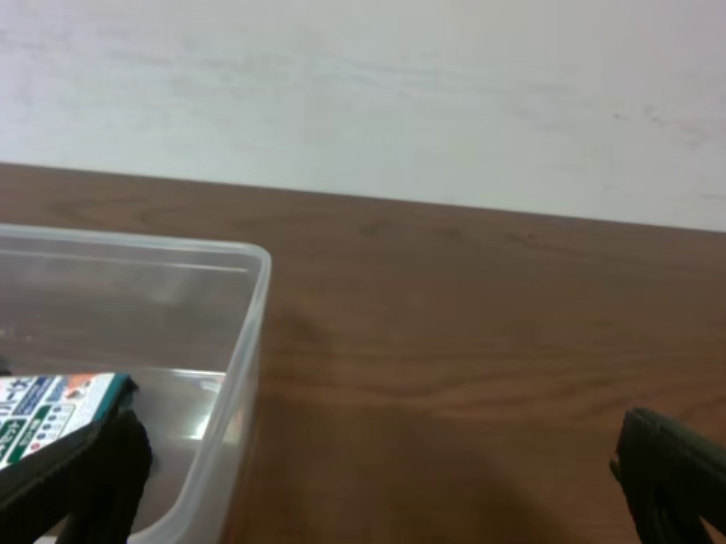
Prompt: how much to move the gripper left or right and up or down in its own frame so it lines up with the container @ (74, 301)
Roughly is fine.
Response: left: 19 centimeters / down: 7 centimeters

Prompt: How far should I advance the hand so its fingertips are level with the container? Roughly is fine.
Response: 20 centimeters

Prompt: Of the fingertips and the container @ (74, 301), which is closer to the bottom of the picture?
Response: the fingertips

